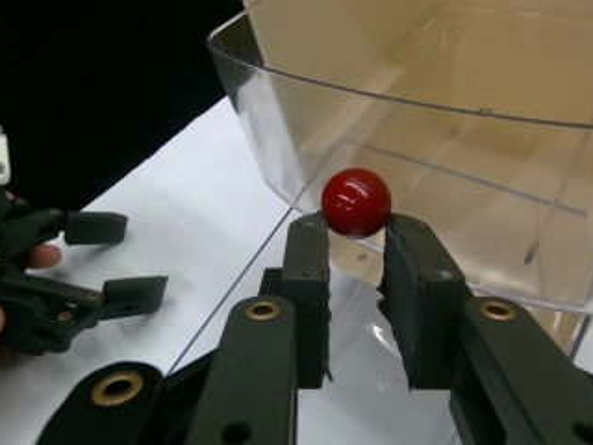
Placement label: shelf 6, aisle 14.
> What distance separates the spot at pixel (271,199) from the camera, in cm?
31.1 cm
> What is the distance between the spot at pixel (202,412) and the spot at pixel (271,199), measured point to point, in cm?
26.4 cm
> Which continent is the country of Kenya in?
Kenya is in Africa.
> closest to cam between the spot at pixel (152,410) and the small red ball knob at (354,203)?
The spot at pixel (152,410)
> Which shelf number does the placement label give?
The label gives shelf 6.
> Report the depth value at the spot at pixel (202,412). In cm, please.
5.0 cm
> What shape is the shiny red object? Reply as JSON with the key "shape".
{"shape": "sphere"}
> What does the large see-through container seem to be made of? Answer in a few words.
Clear plastic
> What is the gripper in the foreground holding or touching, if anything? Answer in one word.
Ball
